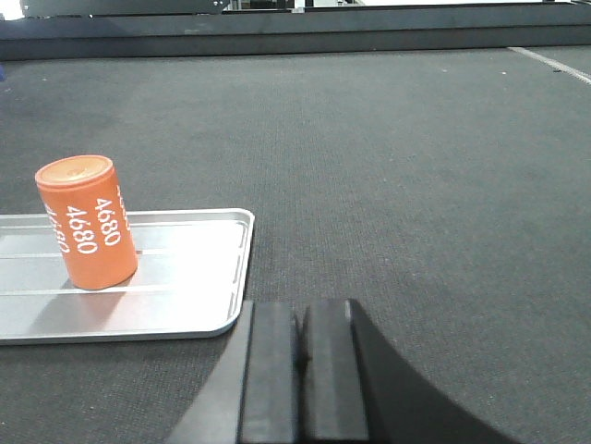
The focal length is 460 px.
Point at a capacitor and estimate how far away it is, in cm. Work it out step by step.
Position in the image: (87, 223)
Edges: (69, 157), (112, 285)
Span in the image = sqrt((112 - 69)**2 + (285 - 157)**2) = 135 px
Actual span ~ 9.0 cm
Depth = focal length * actual span / span in the image = 460 * 9.0 / 135 = 30.7 cm
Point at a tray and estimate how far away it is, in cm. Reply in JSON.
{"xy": [184, 288], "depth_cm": 31.2}
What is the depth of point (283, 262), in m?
0.34
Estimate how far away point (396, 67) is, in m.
0.83
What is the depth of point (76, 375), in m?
0.25
